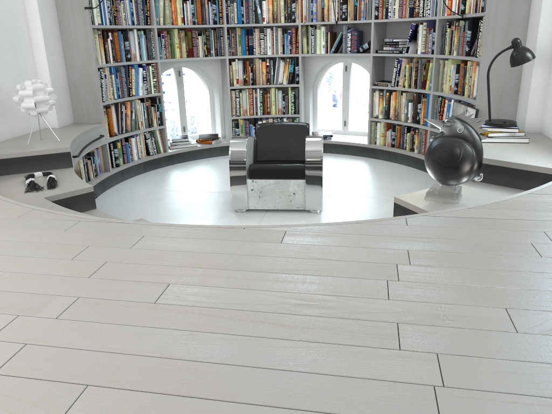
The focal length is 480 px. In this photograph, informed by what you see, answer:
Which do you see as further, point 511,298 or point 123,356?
point 511,298

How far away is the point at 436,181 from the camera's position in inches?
199

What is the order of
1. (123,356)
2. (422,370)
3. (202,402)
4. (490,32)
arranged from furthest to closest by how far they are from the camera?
(490,32) > (123,356) > (422,370) > (202,402)

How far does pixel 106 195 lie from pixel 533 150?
3.89 m

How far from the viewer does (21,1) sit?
4404mm

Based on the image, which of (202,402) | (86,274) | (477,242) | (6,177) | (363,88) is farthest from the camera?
(363,88)

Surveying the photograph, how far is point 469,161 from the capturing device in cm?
276

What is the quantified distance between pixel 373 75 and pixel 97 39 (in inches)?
124

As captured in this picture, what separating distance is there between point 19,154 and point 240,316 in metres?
3.07

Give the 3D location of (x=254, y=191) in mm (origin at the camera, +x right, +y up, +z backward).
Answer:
(-190, 9, -4254)

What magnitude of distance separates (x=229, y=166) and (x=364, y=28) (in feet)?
9.81

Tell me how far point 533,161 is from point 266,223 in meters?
2.06

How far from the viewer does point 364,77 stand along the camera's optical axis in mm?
28772

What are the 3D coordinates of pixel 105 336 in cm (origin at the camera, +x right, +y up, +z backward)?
(-50, -42, -141)

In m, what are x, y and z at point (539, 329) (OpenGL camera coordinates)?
(0.76, -0.40, -1.38)

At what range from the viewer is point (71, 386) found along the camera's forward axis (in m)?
1.21

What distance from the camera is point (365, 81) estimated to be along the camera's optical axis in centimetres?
2885

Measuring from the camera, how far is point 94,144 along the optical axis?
4.79 meters

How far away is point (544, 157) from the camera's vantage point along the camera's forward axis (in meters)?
3.23

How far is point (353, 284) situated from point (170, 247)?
0.79 metres

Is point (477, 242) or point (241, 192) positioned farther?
point (241, 192)

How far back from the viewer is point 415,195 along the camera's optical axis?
10.1 feet

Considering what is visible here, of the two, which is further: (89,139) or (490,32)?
(89,139)
